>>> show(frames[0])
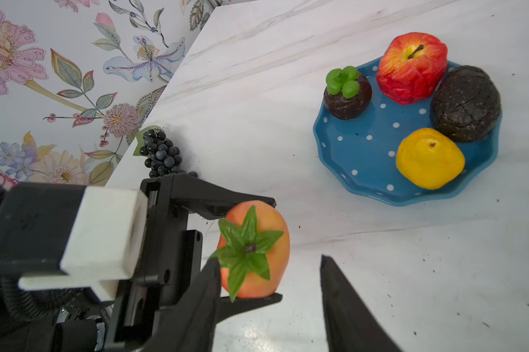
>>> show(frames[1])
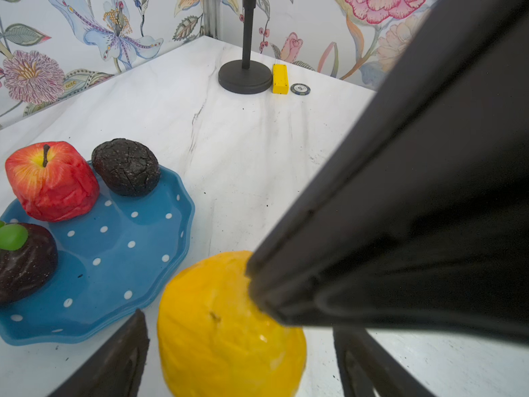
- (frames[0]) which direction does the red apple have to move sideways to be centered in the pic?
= left
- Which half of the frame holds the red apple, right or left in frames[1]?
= left
